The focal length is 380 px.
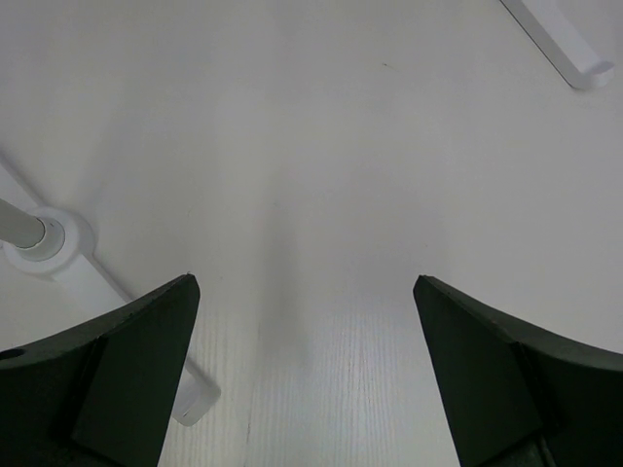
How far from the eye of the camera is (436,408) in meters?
0.32

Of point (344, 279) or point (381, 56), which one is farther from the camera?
point (381, 56)

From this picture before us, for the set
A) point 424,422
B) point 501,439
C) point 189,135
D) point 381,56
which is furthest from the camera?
point 381,56

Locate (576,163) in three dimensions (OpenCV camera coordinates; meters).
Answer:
(0.272, -0.075, 0.386)

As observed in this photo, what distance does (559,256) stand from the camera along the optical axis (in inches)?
14.21

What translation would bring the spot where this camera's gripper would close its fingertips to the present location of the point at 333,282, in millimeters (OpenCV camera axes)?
(20, 21, 186)

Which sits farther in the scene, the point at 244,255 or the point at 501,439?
the point at 244,255

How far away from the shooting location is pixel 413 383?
12.68 inches

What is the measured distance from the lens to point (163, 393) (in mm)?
115

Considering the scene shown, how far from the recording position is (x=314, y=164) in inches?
14.14

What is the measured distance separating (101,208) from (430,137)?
0.32m

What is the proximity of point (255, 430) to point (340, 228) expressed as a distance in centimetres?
18.4

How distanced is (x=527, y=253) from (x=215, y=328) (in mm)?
295

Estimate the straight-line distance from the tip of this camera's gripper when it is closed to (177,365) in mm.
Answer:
54

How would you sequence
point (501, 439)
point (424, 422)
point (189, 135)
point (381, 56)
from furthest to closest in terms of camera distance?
point (381, 56) → point (189, 135) → point (424, 422) → point (501, 439)

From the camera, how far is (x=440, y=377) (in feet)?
0.41

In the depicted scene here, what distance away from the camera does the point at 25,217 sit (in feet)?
0.85

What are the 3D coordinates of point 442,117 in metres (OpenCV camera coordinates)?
(0.132, -0.122, 0.384)

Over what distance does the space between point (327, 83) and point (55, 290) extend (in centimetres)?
31.0

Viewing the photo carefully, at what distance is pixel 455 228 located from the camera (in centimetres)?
35.8

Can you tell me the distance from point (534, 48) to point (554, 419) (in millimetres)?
471

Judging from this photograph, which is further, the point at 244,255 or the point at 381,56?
the point at 381,56

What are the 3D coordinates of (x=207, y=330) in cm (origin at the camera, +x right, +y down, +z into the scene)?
(-8.8, 7.8, 31.7)

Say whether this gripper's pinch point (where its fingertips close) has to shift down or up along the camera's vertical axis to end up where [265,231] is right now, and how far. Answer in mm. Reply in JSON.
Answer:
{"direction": "up", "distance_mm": 25}

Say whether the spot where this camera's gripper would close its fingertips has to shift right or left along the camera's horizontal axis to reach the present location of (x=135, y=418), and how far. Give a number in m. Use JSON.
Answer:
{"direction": "left", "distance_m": 0.044}

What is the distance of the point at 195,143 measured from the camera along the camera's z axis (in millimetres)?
353

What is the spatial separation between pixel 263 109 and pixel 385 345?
9.76 inches
